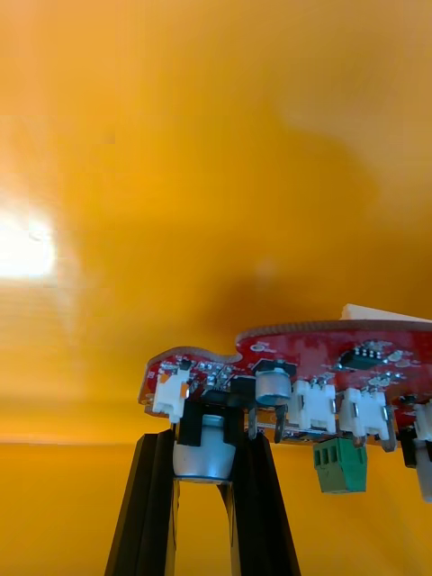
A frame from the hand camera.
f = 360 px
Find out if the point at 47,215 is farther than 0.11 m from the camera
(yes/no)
no

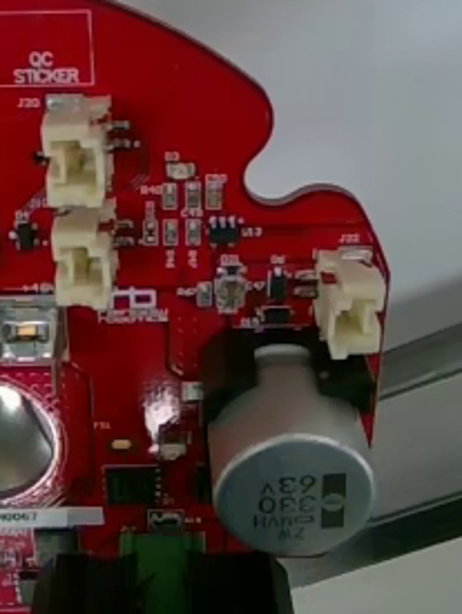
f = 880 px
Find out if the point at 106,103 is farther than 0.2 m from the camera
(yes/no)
no

